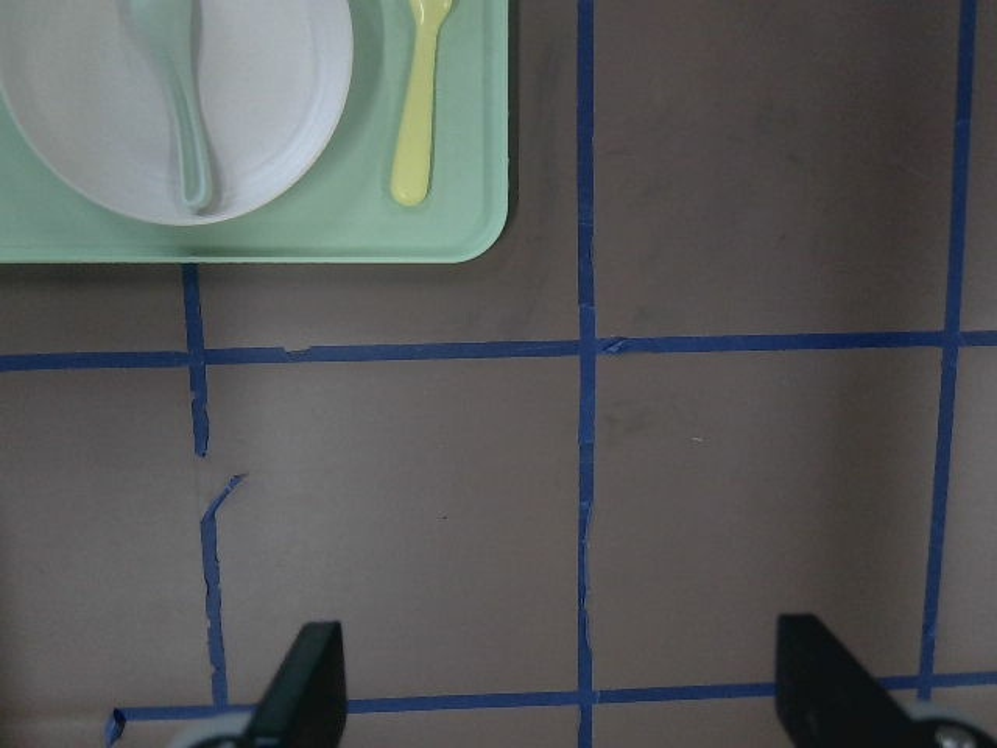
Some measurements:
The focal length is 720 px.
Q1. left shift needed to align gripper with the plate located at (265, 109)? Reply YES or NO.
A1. YES.

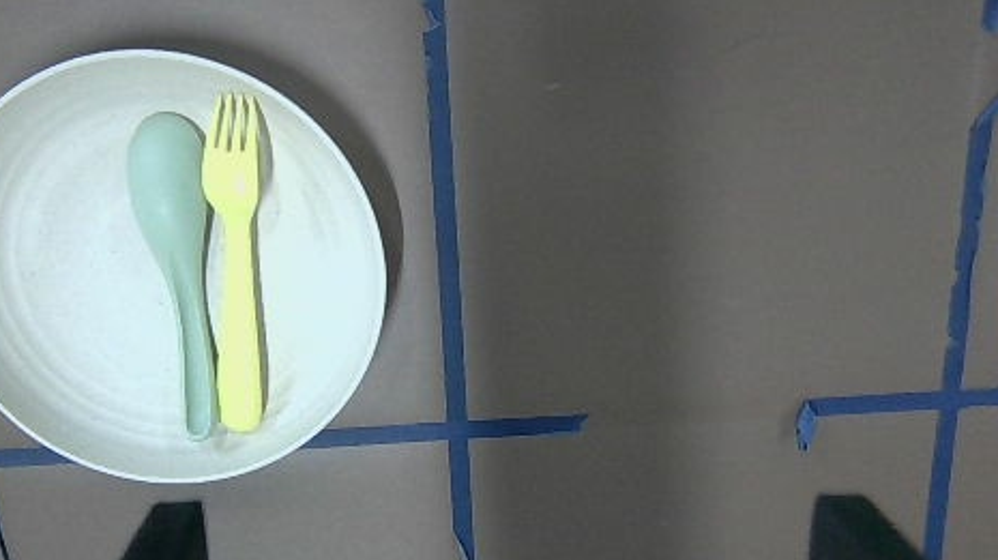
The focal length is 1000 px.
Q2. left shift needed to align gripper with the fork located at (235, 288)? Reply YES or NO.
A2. YES.

